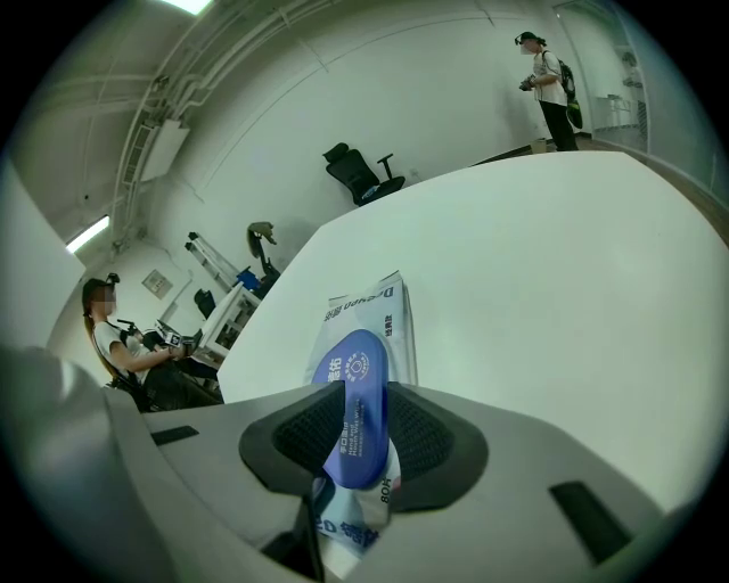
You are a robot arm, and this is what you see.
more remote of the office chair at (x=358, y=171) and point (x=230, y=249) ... point (x=230, y=249)
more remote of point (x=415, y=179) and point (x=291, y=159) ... point (x=415, y=179)
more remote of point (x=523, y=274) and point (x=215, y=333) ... point (x=215, y=333)
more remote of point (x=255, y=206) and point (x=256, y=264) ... point (x=256, y=264)
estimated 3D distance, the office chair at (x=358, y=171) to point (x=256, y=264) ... 7.3ft
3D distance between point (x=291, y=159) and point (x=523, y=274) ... 8.4ft
